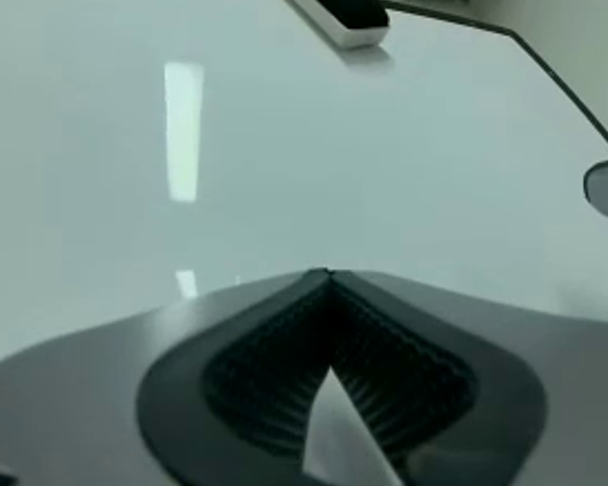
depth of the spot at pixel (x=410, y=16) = 31.1 centimetres
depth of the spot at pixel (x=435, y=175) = 21.2 centimetres
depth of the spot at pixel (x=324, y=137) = 20.1 centimetres
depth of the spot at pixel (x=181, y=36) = 20.5 centimetres
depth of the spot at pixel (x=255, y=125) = 19.1 centimetres
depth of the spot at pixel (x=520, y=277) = 19.4 centimetres
